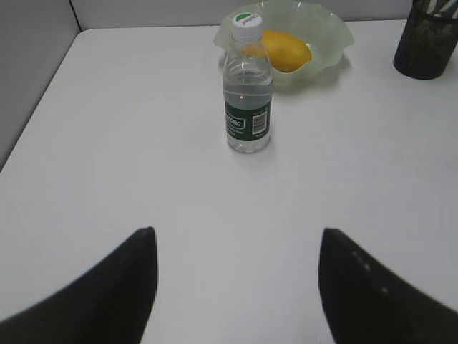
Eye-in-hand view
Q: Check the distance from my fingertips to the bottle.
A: 29.2 centimeters
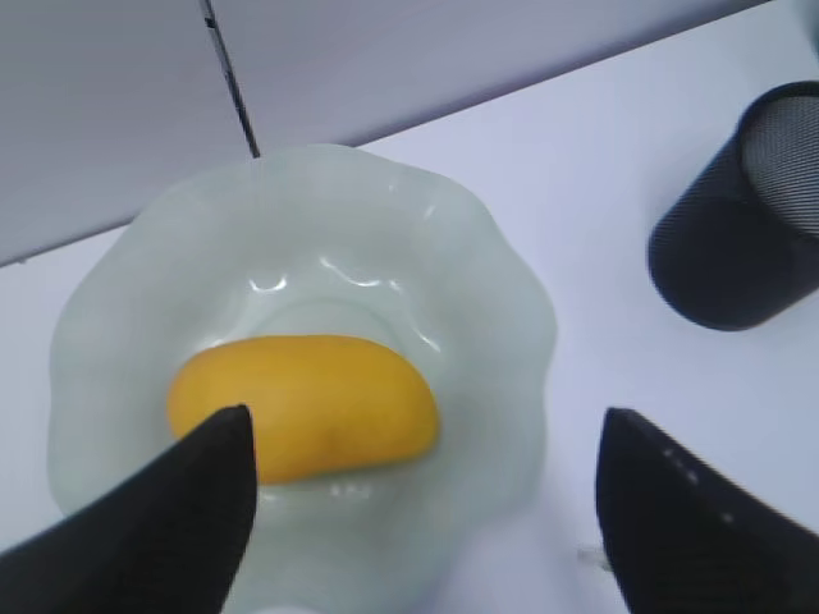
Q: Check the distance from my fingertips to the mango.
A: 14.7 centimeters
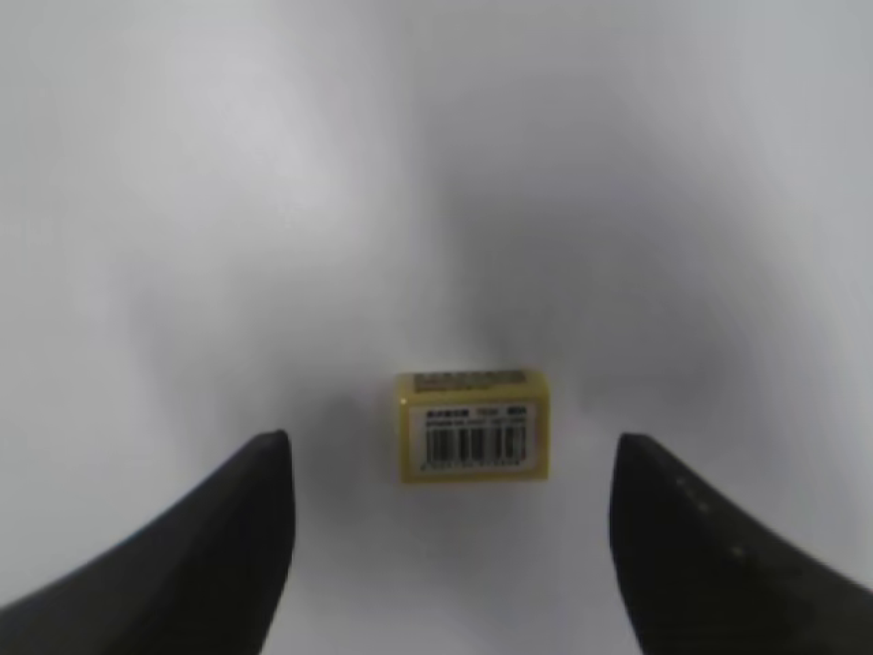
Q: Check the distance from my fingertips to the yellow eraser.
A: 2.2 centimeters
